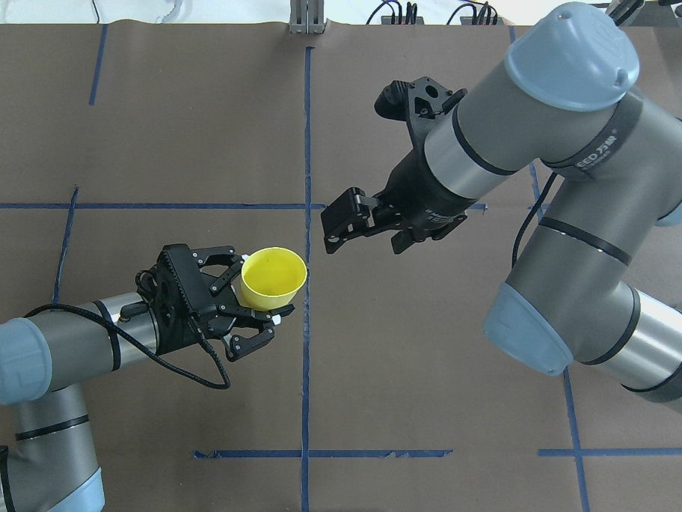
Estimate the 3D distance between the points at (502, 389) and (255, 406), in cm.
37.4
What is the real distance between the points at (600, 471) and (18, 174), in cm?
105.0
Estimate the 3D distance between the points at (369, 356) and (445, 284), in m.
0.17
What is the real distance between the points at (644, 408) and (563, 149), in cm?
59.3
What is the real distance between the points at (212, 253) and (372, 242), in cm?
32.6
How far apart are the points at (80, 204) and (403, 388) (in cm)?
61.9
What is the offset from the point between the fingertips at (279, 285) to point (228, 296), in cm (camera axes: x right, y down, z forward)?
-5.6, 1.2, -5.6
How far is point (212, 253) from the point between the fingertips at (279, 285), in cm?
9.7
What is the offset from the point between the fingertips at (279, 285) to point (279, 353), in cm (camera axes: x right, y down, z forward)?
-1.0, 10.9, 13.0
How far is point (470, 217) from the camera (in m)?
0.89
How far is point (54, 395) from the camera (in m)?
0.56
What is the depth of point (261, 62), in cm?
100.9
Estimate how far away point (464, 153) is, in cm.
41.6
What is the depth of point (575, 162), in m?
0.40
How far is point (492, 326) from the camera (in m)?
0.42
